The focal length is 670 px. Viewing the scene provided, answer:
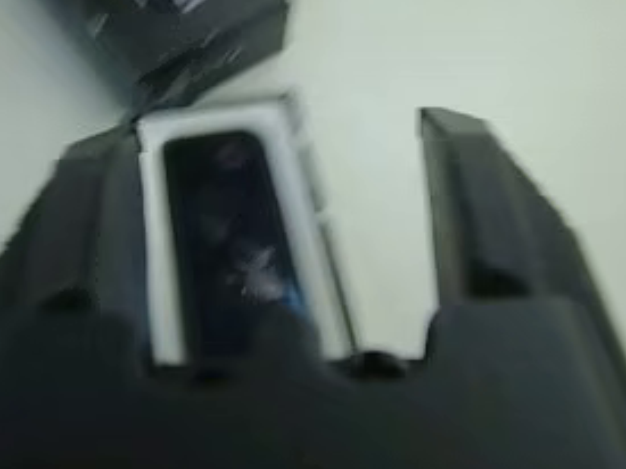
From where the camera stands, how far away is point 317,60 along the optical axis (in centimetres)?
21.0

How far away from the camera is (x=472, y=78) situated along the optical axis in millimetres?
215

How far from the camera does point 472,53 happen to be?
219 mm

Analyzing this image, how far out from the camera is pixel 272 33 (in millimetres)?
194

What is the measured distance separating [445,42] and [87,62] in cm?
11.4

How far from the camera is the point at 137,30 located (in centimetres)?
17.3

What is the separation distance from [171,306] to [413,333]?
2.59 inches

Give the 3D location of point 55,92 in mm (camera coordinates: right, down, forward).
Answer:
(-75, -41, 192)

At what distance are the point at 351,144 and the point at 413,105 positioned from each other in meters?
0.025

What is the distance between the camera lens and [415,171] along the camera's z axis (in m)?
0.200

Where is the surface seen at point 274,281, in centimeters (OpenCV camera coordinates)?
(-0.9, 1.1, 15.9)

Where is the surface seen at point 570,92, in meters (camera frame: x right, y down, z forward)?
(0.084, -0.046, 0.218)

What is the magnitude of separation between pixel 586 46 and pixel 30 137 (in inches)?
7.10

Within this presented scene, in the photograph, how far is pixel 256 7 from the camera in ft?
0.593

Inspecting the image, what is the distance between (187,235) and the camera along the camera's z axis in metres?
0.160

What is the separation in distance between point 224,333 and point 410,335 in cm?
5.5

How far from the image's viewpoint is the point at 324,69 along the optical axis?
0.208 metres
